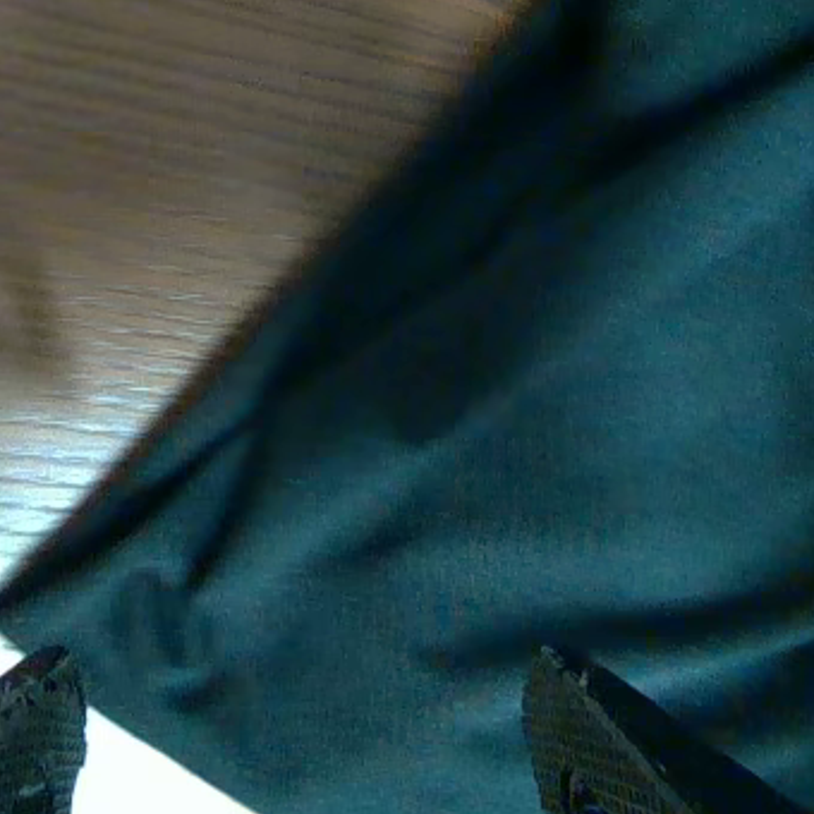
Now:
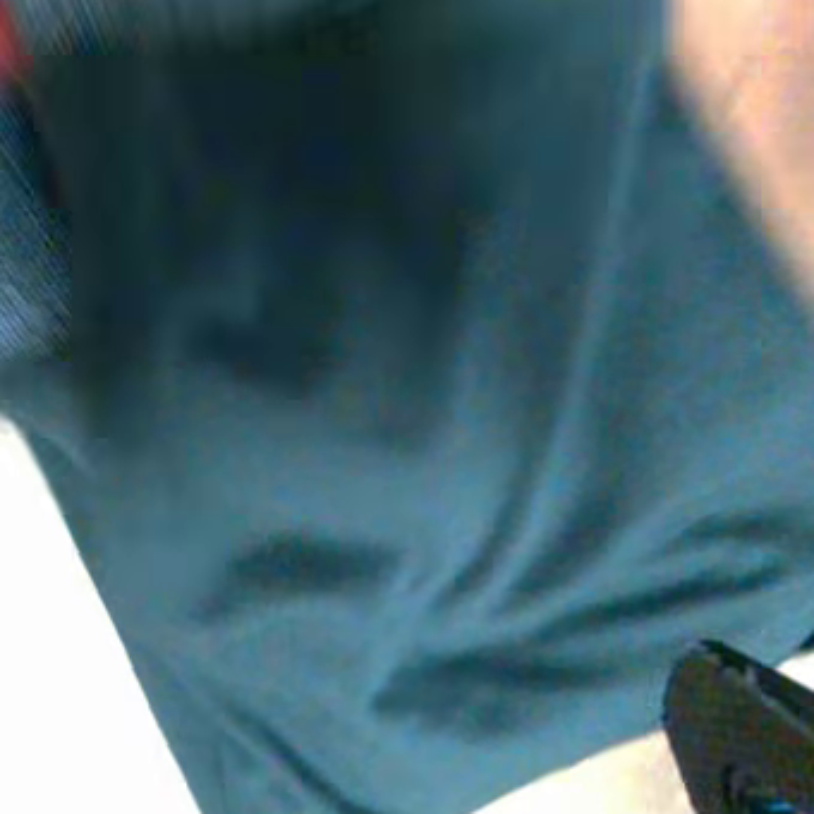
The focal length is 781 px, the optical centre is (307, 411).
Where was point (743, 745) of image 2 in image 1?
on the gripper
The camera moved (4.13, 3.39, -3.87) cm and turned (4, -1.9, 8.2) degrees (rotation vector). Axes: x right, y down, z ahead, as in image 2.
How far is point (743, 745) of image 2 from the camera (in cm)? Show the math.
In image 1: it moves with the camera, so can't triangulate
Depth by eye ≈ 7.8 cm
